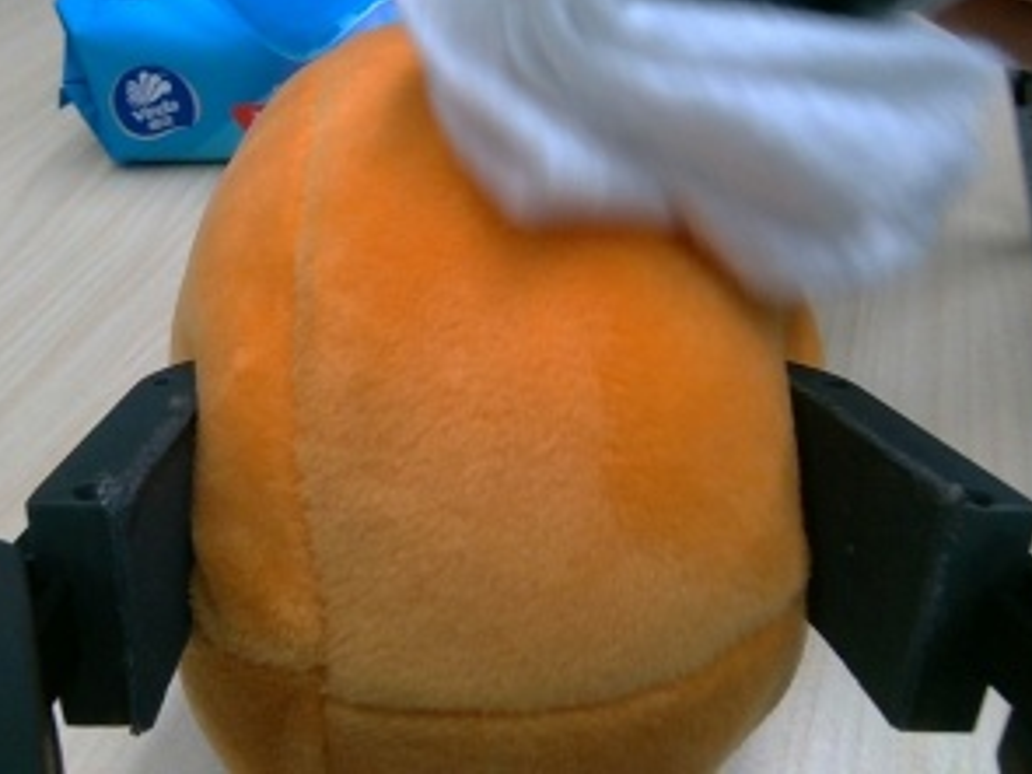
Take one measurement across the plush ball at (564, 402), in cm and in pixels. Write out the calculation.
Real span ~ 6.1 cm
Endpoints: (199, 397), (787, 406)
Apparent span = sqrt((787 - 199)**2 + (406 - 397)**2) = 588 px
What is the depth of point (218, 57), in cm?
27.7
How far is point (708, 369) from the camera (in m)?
0.072
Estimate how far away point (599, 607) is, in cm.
6.5
